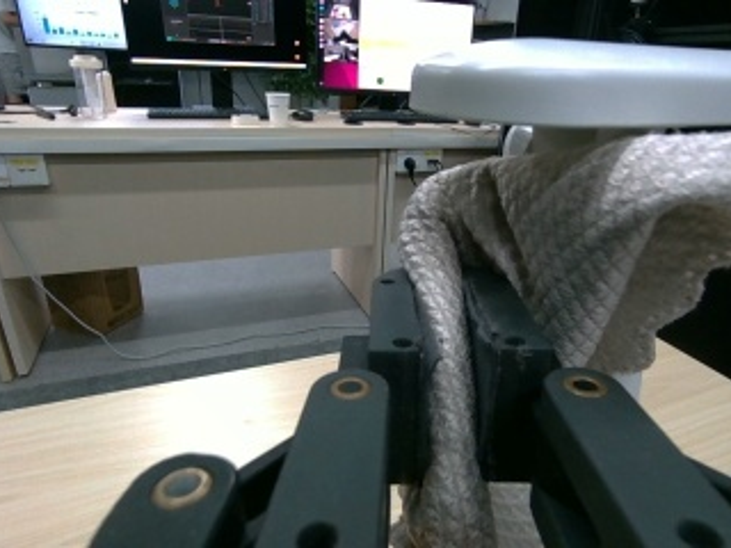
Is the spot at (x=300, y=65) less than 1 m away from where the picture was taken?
No.

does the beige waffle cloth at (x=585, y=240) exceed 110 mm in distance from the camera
No.

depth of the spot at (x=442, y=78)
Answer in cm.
Around 6.8 cm.

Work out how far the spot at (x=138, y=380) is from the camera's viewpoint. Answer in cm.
Around 159.3 cm.

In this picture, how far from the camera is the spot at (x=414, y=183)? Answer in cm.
Around 174.2 cm.

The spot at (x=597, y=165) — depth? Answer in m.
Around 0.080 m.

